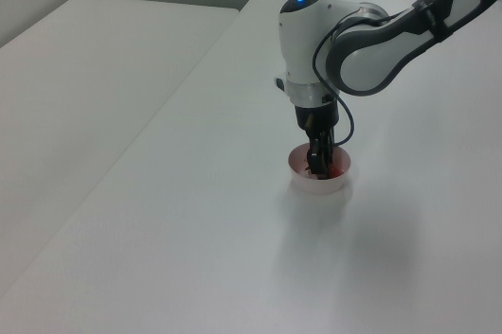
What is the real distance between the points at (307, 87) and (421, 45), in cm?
20.5
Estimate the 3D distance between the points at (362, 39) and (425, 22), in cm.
8.6
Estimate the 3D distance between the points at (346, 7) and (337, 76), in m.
0.13
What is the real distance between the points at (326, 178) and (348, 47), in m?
0.32
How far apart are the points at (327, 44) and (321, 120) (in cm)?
13.8
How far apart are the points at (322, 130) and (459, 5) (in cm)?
31.4
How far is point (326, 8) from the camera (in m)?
0.89
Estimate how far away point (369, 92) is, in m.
0.85
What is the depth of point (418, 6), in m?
0.79
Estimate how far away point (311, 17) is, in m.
0.88
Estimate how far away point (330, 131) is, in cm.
104.6
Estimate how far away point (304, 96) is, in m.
0.96
